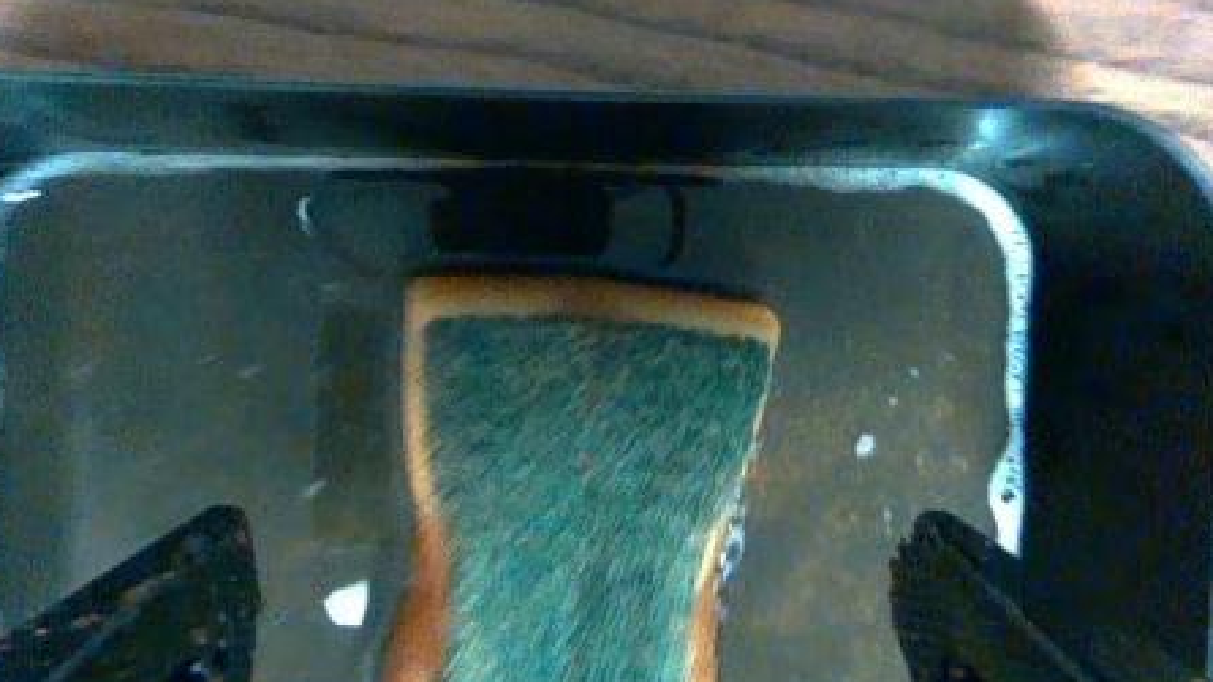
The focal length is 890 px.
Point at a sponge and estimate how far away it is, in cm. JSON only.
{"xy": [586, 381], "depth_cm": 11.5}
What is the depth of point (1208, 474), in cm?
11.6
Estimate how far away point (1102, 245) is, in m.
0.132
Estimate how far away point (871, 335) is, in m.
0.149
